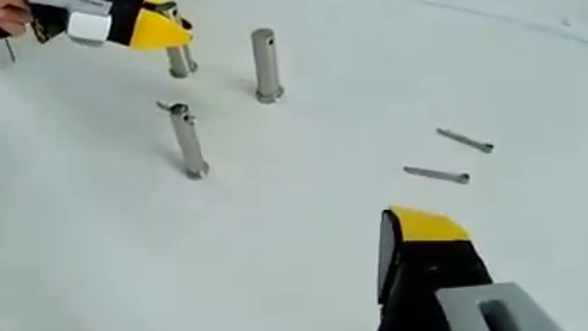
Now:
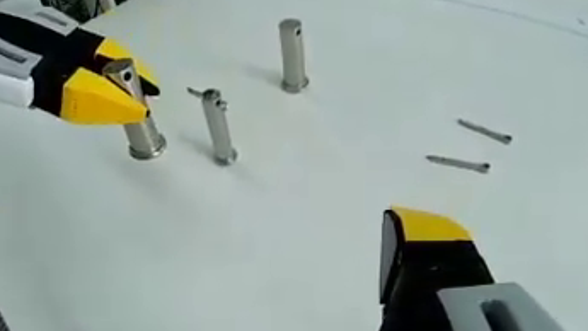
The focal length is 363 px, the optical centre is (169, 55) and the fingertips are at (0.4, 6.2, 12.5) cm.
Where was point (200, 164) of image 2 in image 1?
[172, 177]
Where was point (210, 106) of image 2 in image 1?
[178, 120]
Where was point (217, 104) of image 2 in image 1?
[185, 119]
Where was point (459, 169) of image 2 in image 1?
[437, 180]
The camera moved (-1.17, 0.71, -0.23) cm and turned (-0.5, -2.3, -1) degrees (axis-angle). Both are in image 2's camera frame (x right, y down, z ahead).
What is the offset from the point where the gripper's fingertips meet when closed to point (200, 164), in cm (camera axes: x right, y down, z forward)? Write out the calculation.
In image 1: (172, 177)
Lens distortion: small
Without the rotation = (172, 177) rotated by (0.5, 2.3, 1) degrees = (184, 174)
Shift in x = 184 − 200 = -16 px
Pixels from centre = 184 − 169 = 15 px
Depth = (focal length × move right − pixels from centre × move ahead) ÷ shift = (363 × (-1.17) − 15 × (-0.23)) ÷ (-16) = (-424.71 − (-3.45)) ÷ (-16) = -421.26 ÷ (-16) = 26.3 cm
Right of the camera ≈ 2.3 cm
Down from the camera ≈ 8.2 cm
Offset = (right, down, depth) − fingertips = (2.3, 8.2, 26.3) − (0.4, 6.2, 12.5) = (1.9, 2.0, 13.8) cm
Between the fingers? no
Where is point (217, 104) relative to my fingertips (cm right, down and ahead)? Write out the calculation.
In image 1: (185, 119)
Lens distortion: small
Without the rotation = (185, 119) rotated by (0.5, 2.3, 1) degrees = (199, 116)
Shift in x = 199 − 217 = -18 px
Pixels from centre = 199 − 169 = 30 px
Depth = (focal length × move right − pixels from centre × move ahead) ÷ shift = (363 × (-1.17) − 30 × (-0.23)) ÷ (-18) = (-424.71 − (-6.9)) ÷ (-18) = -417.81 ÷ (-18) = 23.2 cm
Right of the camera = (x − centre x) × depth ÷ focal length = (217 − 169) × 23.2 ÷ 363 = 3.1 cm
Down from the camera = (y − centre y) × depth ÷ focal length = (104 − 55) × 23.2 ÷ 363 = 3.1 cm
Offset = (right, down, depth) − fingertips = (3.1, 3.1, 23.2) − (0.4, 6.2, 12.5) = (2.7, -3.1, 10.7) cm
Between the fingers? no
